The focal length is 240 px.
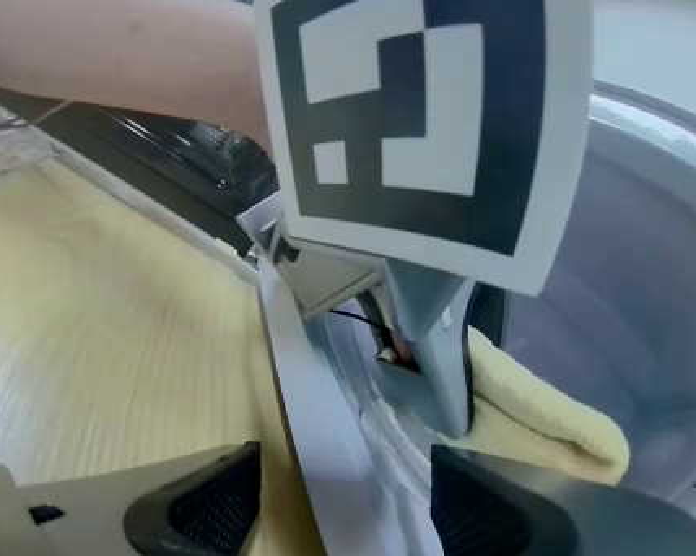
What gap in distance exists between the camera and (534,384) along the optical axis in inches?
3.93

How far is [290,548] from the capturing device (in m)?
0.067

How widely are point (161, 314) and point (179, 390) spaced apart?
52 mm

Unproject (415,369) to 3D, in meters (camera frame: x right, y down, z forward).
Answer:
(0.031, 0.041, 0.105)

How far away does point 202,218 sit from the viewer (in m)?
0.197

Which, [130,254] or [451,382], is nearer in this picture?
[451,382]

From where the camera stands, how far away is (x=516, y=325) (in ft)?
0.978

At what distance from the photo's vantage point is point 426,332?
85mm

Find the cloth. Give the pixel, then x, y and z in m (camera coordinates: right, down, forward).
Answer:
[543, 405], at (0.098, 0.058, 0.092)

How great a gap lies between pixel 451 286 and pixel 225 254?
19.8cm

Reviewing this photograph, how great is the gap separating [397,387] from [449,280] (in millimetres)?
67

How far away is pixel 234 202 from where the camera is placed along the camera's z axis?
0.200 m

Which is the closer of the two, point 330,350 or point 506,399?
point 506,399

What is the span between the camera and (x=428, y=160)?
0.163 ft

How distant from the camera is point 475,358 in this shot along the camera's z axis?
115 mm

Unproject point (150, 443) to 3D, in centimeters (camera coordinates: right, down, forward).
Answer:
(-8.1, 6.4, 6.8)

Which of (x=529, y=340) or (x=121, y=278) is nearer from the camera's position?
(x=121, y=278)

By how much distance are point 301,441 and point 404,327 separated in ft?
0.265
